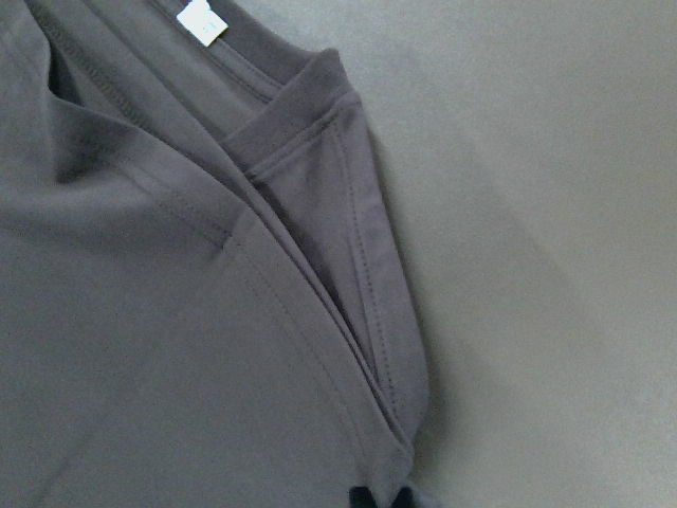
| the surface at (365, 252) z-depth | 19 cm. |
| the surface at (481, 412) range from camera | 19 cm. |
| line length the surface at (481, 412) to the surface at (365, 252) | 8 cm. |
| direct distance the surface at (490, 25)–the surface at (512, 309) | 11 cm. |
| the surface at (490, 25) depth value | 18 cm. |
